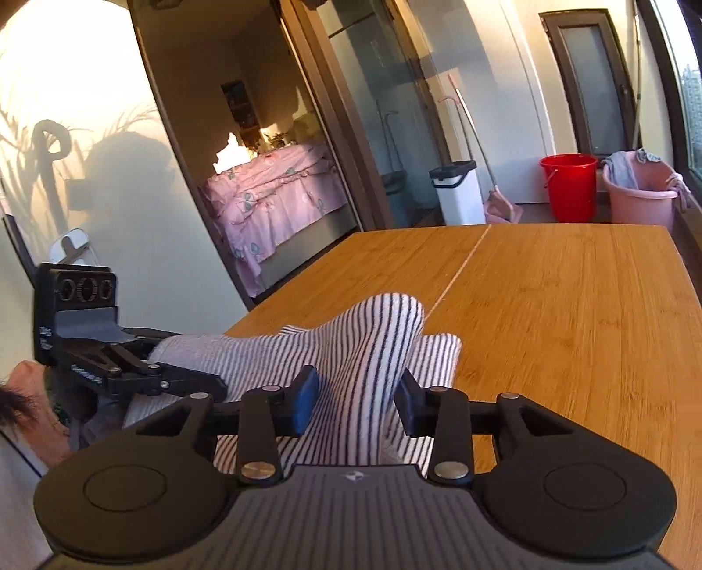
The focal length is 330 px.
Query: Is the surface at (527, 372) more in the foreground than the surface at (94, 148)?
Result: yep
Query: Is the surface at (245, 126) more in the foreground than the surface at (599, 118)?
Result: nope
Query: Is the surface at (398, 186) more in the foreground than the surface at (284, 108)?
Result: yep
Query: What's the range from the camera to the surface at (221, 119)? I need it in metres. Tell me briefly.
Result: It's roughly 3.24 m from the lens.
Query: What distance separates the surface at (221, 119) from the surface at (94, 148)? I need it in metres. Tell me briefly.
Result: They're about 3.38 m apart.
